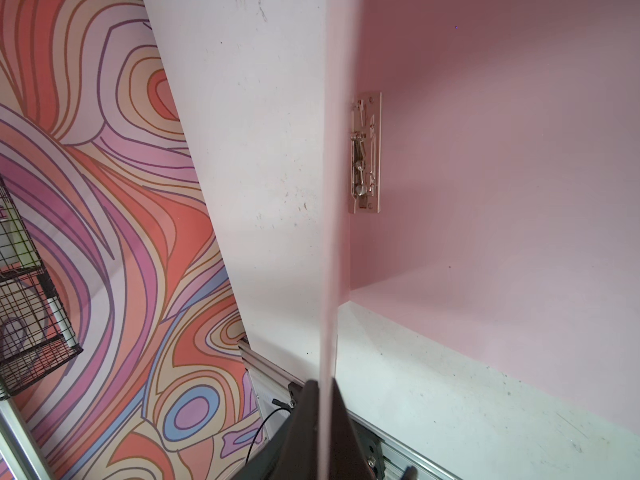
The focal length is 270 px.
Q: Need the farther of the spot at pixel (534, 403) and the spot at pixel (393, 346) from the camera.
A: the spot at pixel (393, 346)
B: the spot at pixel (534, 403)
A: A: the spot at pixel (393, 346)
Q: Of the spot at pixel (434, 283) and the spot at pixel (142, 39), which is a longer way from the camera?
A: the spot at pixel (434, 283)
B: the spot at pixel (142, 39)
A: B: the spot at pixel (142, 39)
Q: Straight-line distance, the spot at pixel (391, 167) to the spot at pixel (521, 385)?
A: 5.7 cm
B: 19.7 cm
C: 10.6 cm
D: 36.5 cm
A: B: 19.7 cm
Q: Find the depth of the spot at pixel (391, 167).
A: 47.9 cm
B: 23.8 cm
C: 5.9 cm
D: 11.9 cm
A: B: 23.8 cm
Q: How far would I have to move to get from the spot at pixel (393, 346) to the spot at pixel (142, 39) in a straight line?
A: 8.0 cm
B: 33.4 cm
C: 68.0 cm
D: 16.4 cm
A: C: 68.0 cm
Q: I need the actual distance from the spot at pixel (434, 283) to the spot at pixel (411, 65), not the on-screen one.
A: 9.2 cm
B: 30.6 cm
C: 16.8 cm
A: C: 16.8 cm
